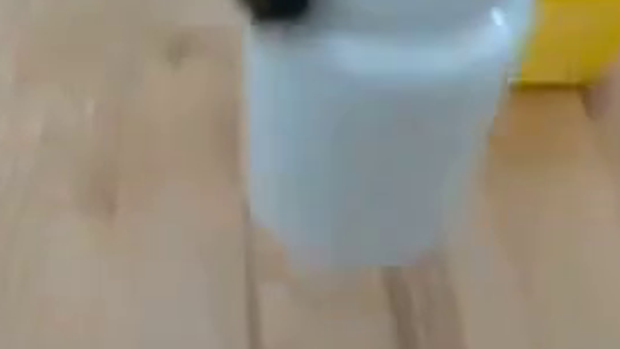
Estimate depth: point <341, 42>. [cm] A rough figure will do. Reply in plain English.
In camera coordinates, point <341, 42> has a depth of 9 cm.

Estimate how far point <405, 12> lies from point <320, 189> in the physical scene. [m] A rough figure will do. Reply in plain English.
The 3D distance between point <320, 189> and point <405, 12> comes to 0.03 m.

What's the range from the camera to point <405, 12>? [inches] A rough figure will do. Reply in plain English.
From where the picture was taken, point <405, 12> is about 3 in away.

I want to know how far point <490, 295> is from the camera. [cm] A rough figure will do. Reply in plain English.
Along the camera's viewing axis, point <490, 295> is 25 cm out.

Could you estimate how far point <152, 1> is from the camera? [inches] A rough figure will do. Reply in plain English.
From where the picture was taken, point <152, 1> is about 14 in away.

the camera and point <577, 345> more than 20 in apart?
nope

